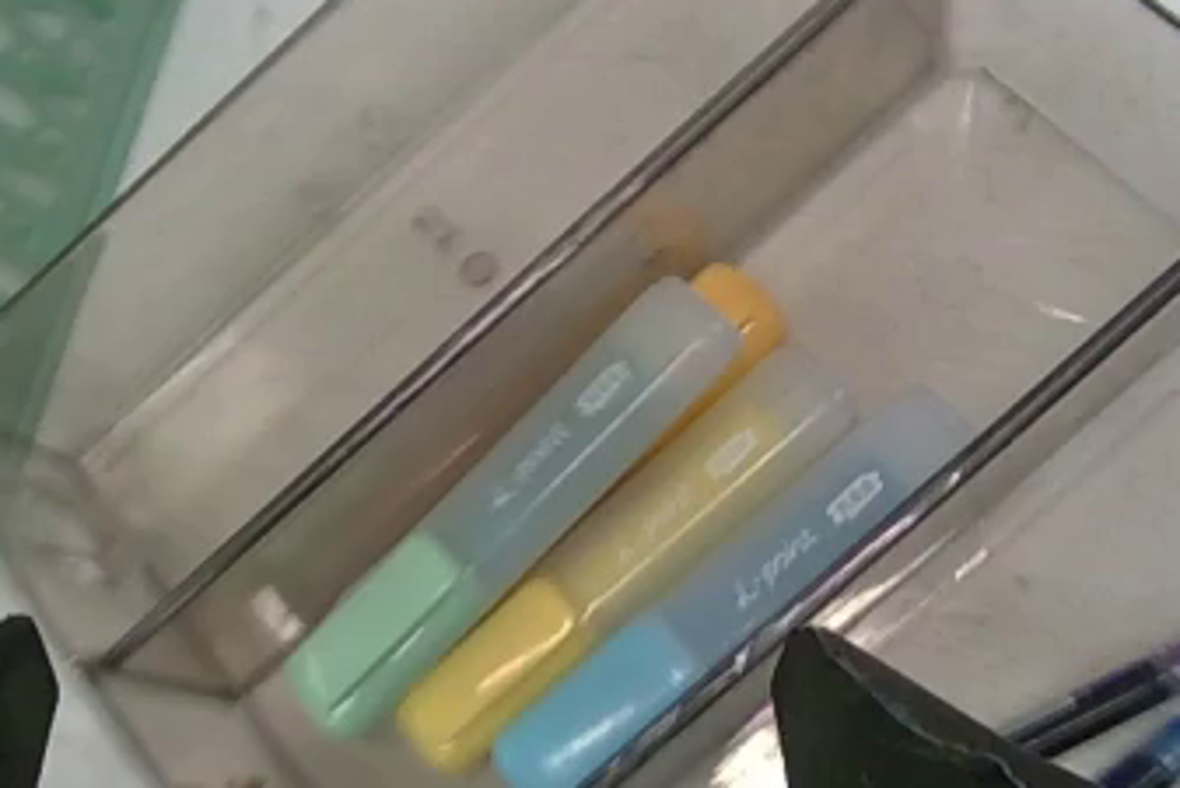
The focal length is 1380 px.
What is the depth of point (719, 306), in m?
0.287
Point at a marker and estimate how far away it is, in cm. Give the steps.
Pixel: (656, 362)
Endpoints: (307, 709), (746, 278)
Size in the image = sqrt((746 - 307)**2 + (709 - 278)**2) = 615 px
Real size ~ 12.9 cm
Depth = focal length * real size / size in the image = 1380 * 12.9 / 615 = 28.9 cm
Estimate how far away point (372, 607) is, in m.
0.281
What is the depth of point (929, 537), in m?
0.279
